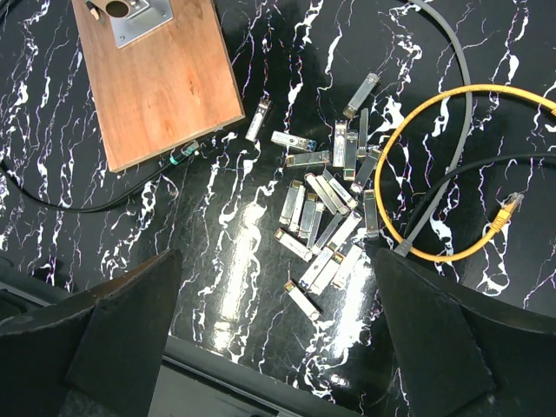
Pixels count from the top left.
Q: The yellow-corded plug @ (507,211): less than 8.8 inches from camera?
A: Nope.
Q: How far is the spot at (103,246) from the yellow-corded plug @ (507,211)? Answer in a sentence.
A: distance from the spot at (103,246) to the yellow-corded plug @ (507,211) is roughly 20.9 inches
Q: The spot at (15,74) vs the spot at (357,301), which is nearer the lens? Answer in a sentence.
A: Looking at the spot at (15,74) and the spot at (357,301), what sits nearer the lens is the spot at (357,301).
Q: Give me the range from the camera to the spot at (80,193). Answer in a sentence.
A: The spot at (80,193) appears at a camera distance of 20.9 inches.
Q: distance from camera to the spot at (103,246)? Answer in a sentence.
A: By my estimate, the spot at (103,246) is 20.3 inches from the camera.
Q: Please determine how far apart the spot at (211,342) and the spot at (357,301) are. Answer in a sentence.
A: The estimated distance from the spot at (357,301) to the spot at (211,342) is 8.0 inches.
